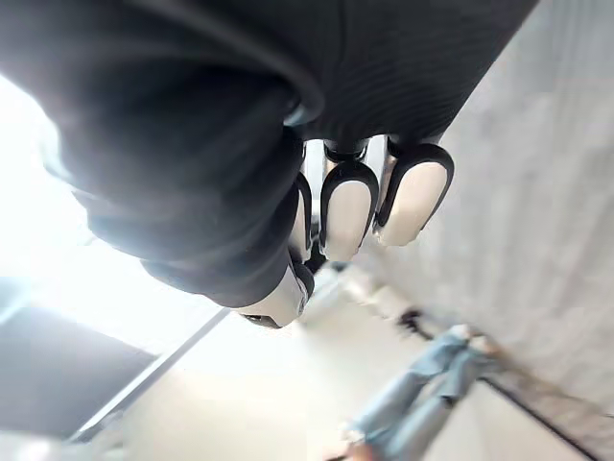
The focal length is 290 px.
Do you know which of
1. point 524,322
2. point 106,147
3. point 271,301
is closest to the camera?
point 106,147

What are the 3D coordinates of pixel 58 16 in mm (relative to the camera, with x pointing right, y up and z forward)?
(-33, 31, 38)

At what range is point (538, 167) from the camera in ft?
2.240

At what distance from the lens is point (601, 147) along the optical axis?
55.2 centimetres

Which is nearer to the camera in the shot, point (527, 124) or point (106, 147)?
point (106, 147)

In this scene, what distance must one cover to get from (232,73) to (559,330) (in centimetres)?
143.4

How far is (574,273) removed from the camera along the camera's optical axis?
2.680 ft

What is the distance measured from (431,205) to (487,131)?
30.80 inches

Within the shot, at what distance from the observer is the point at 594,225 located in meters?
0.671

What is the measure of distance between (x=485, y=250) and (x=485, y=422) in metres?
1.210

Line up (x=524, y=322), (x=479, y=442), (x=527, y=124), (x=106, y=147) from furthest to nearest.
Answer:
(x=479, y=442) → (x=524, y=322) → (x=527, y=124) → (x=106, y=147)

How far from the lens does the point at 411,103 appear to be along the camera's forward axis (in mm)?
76

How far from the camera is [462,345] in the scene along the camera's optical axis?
6.015 ft

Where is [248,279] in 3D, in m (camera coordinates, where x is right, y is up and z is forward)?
(-0.017, -0.012, 0.094)

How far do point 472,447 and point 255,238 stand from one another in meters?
2.131

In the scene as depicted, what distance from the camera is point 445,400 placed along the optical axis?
1722mm

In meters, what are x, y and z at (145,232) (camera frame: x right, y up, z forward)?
(-0.034, 0.002, 0.064)

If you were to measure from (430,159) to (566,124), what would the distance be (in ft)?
2.362

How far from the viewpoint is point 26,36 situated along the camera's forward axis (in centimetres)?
3.9

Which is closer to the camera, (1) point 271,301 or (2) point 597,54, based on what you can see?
(1) point 271,301

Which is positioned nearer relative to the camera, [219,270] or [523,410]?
[219,270]

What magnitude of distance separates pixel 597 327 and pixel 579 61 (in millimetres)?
831

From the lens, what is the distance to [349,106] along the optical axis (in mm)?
73
